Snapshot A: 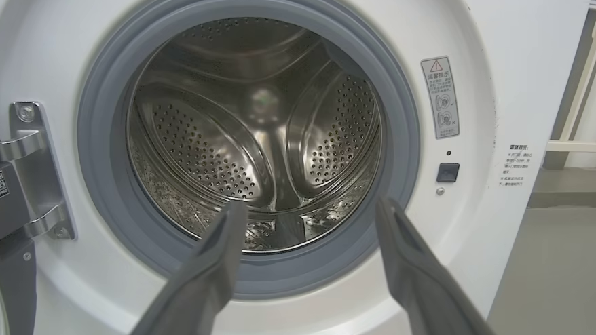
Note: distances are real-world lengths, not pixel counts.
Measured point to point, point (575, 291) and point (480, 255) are 86.8 cm apart.
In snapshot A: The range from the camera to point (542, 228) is 123.3 cm.
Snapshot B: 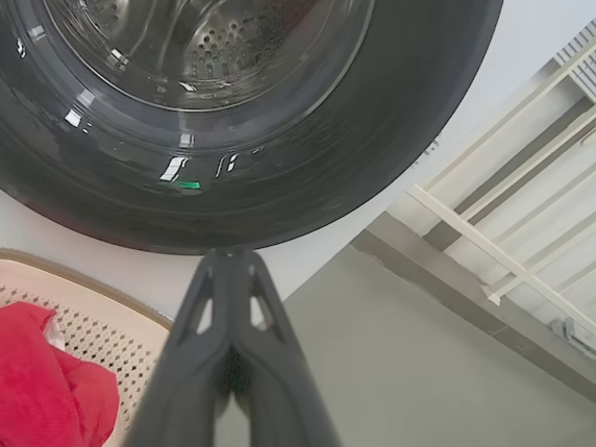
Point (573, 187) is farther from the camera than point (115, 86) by 129.7 cm.
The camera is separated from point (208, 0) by 46.0 cm.
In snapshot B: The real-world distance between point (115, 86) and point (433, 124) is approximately 30.0 cm.
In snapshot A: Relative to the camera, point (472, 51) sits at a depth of 29.2 cm.
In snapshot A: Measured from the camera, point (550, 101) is 29.0 cm away.
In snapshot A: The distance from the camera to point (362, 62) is 30.3 cm.
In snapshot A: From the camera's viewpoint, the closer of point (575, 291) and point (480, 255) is point (480, 255).
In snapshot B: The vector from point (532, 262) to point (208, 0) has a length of 176.6 cm.
